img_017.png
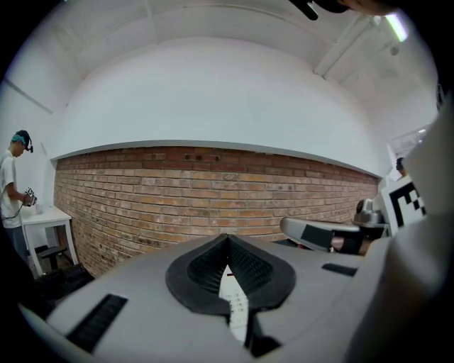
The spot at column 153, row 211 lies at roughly 61 cm from the camera.
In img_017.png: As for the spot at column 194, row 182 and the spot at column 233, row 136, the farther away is the spot at column 194, row 182.
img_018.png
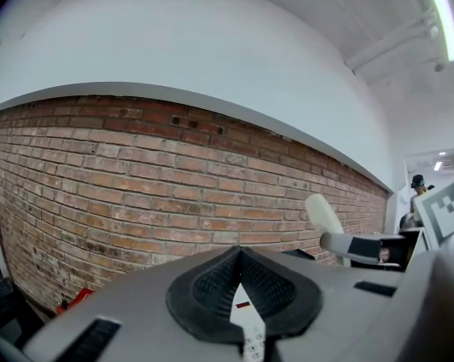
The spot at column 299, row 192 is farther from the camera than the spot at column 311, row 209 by 48 cm.
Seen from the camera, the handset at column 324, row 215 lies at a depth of 15 cm.
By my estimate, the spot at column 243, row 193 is 57 cm from the camera.
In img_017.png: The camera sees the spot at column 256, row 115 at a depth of 60 cm.
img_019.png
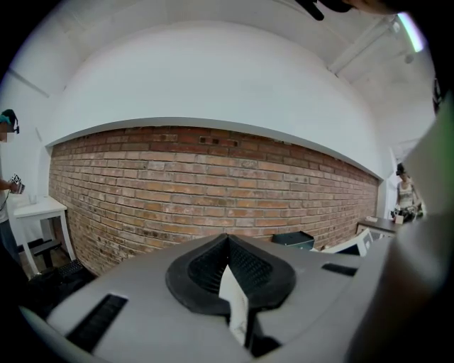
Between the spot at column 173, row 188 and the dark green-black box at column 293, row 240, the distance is 79 cm.
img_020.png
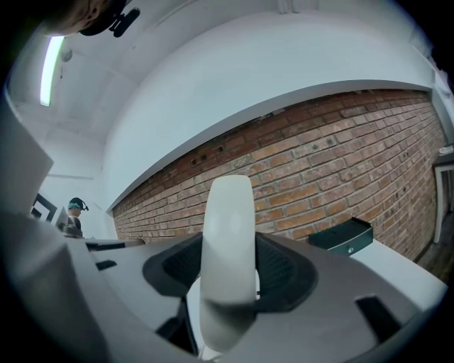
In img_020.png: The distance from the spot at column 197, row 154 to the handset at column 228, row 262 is 65 cm.
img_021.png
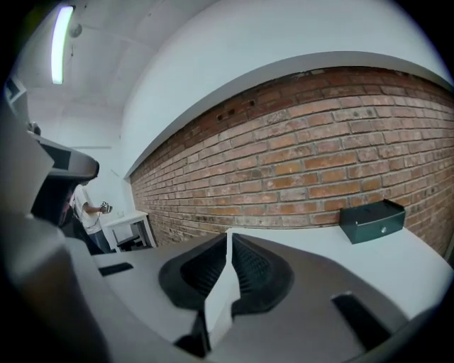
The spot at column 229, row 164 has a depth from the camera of 56 cm.
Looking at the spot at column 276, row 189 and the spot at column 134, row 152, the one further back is the spot at column 134, row 152.
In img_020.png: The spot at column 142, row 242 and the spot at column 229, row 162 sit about 50 cm from each other.
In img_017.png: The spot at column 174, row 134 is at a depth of 54 cm.
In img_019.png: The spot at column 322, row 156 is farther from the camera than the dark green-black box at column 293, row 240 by 16 cm.
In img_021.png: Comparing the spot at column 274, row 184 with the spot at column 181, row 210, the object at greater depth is the spot at column 181, row 210.
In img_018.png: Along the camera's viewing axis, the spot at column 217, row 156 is 55 cm out.
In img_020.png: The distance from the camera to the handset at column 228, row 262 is 7 cm.
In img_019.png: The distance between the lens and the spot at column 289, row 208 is 66 cm.
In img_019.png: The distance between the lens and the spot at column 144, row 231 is 54 cm.
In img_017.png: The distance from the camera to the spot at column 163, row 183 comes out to 64 cm.
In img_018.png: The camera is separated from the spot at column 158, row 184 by 49 cm.
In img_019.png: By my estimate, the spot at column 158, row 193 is 56 cm from the camera.
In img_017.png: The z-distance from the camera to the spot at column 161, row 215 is 62 cm.
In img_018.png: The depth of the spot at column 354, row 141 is 67 cm.
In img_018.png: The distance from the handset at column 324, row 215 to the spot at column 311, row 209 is 3 cm.
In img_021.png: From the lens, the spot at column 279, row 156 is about 43 cm away.
